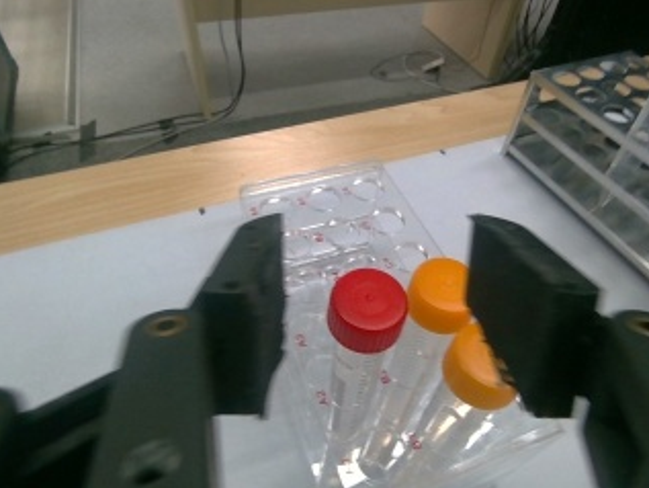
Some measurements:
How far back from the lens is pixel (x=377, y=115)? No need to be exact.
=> Roughly 441 millimetres.
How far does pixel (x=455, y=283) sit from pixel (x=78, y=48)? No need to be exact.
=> Roughly 2263 millimetres.
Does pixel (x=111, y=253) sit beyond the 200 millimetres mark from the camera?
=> Yes.
